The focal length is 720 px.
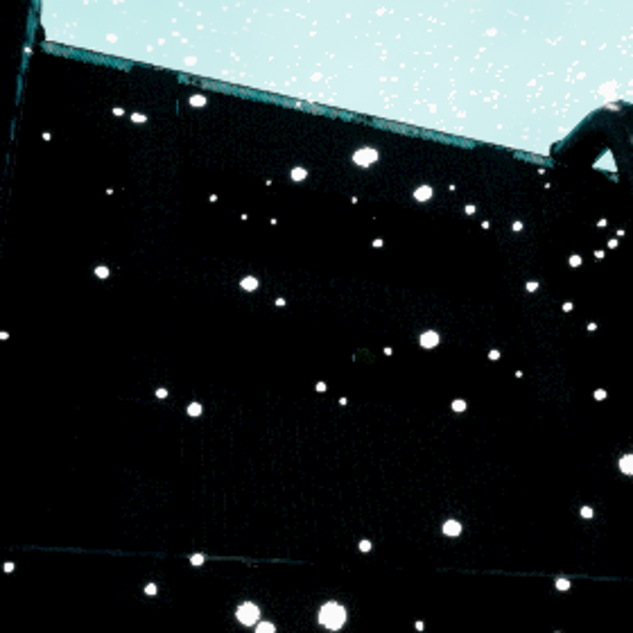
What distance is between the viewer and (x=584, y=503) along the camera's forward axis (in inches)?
528

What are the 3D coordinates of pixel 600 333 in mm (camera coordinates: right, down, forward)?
(5917, 448, 16336)

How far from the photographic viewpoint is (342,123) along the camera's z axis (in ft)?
55.1

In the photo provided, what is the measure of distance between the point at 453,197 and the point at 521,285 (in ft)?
8.36

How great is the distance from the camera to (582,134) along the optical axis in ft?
62.3

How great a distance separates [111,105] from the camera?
14.5m

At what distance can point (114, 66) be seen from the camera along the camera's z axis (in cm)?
1496

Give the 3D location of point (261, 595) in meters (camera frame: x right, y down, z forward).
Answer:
(-0.85, 4.17, 10.36)

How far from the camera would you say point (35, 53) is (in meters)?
14.4

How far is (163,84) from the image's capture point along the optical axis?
590 inches

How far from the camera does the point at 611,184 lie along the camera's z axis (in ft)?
63.7

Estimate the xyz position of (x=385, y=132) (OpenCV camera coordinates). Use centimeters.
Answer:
(142, -405, 1718)

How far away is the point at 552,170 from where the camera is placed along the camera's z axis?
18784 millimetres
